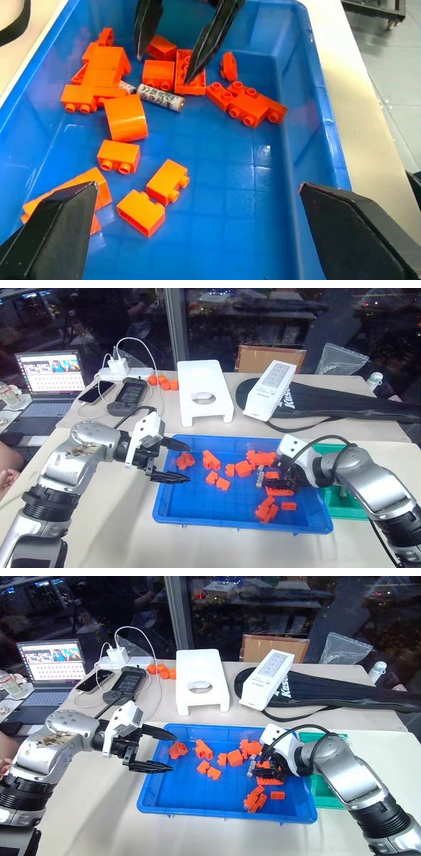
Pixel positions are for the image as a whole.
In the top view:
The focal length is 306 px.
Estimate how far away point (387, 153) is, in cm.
27.1
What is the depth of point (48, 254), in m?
0.065
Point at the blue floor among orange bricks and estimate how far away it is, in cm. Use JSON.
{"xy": [198, 261], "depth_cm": 20.3}
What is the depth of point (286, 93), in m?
0.277
